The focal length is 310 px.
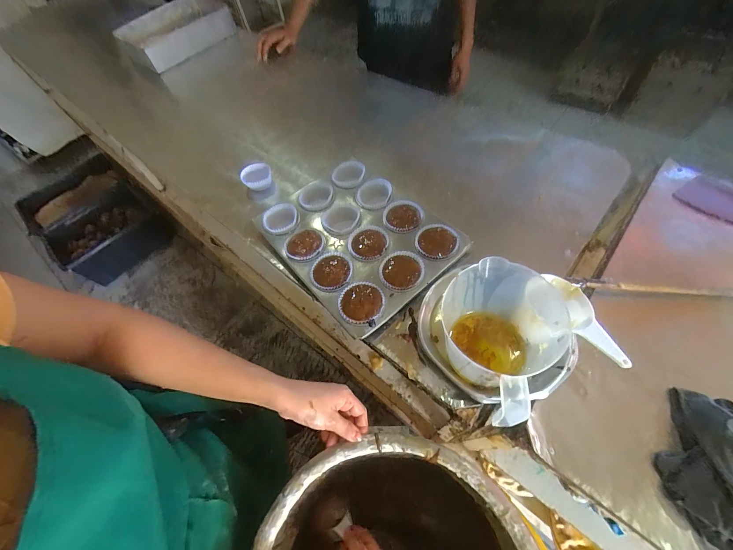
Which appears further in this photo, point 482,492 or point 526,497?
point 526,497

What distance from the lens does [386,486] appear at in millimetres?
663

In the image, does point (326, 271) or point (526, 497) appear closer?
point (326, 271)

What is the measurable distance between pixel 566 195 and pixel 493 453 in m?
0.50

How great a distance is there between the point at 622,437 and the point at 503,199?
404 mm

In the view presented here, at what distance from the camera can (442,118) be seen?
1.01 meters

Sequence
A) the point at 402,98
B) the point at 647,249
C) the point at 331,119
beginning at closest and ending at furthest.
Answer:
the point at 647,249 → the point at 402,98 → the point at 331,119

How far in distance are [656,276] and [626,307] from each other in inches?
3.26

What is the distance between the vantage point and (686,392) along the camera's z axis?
1.258 feet

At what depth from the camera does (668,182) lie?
21.92 inches

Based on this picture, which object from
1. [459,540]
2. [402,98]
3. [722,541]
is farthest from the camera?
[402,98]

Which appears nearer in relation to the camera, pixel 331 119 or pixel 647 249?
pixel 647 249

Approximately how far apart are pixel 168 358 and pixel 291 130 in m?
1.01

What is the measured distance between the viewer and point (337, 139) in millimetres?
1088

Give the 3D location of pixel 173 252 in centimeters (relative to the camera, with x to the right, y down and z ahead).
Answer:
(-113.4, -13.3, 180.6)

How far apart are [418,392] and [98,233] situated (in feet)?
6.86

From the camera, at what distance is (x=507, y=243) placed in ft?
1.87

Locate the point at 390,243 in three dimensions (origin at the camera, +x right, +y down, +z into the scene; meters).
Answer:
(0.043, -0.055, 0.537)

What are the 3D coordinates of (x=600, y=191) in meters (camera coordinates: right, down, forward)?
(0.425, -0.152, 0.558)

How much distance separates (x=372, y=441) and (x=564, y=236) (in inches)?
18.60

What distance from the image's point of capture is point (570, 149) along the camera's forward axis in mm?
632

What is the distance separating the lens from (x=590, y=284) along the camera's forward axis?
1.492 ft

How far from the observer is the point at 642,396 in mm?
389
